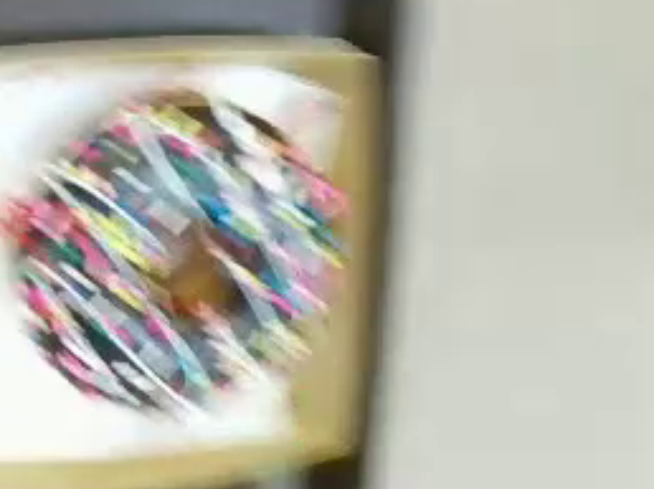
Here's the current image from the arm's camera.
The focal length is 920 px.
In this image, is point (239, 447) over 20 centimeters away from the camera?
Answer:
Yes
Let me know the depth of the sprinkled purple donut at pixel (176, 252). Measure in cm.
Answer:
25 centimeters, roughly.
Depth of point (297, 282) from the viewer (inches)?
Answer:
It's about 11 inches away.
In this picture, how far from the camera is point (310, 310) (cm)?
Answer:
Point (310, 310) sits about 28 centimeters away.
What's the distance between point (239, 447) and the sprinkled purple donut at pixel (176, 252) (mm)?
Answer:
Looks like 72 millimeters.
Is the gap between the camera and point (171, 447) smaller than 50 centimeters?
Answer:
Yes
